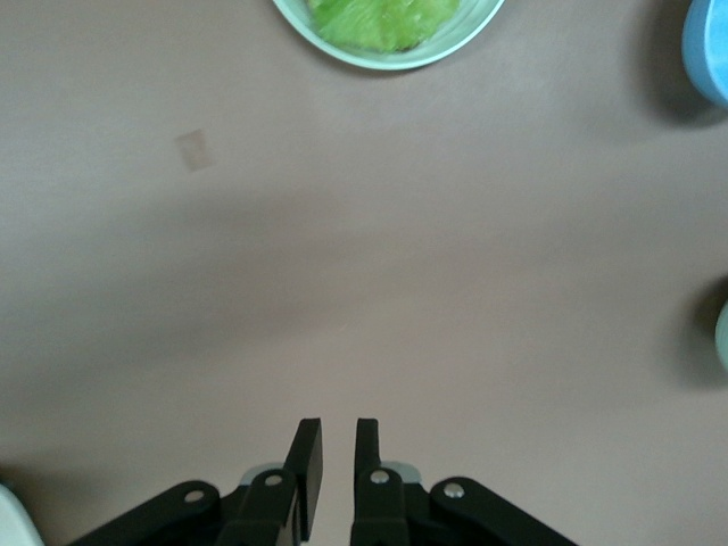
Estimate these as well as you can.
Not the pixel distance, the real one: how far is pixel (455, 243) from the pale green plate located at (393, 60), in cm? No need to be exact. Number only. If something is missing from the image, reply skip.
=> 16
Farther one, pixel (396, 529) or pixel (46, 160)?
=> pixel (46, 160)
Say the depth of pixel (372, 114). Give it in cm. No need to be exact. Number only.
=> 36
